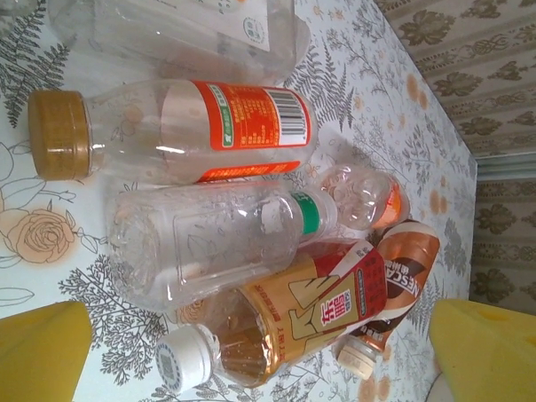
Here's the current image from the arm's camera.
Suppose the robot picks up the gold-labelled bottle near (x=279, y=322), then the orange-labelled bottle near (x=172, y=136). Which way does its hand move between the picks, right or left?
left

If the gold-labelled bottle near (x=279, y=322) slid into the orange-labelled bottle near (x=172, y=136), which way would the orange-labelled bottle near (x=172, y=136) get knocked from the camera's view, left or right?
left

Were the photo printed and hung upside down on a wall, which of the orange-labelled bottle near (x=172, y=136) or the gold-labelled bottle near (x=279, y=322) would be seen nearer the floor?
the orange-labelled bottle

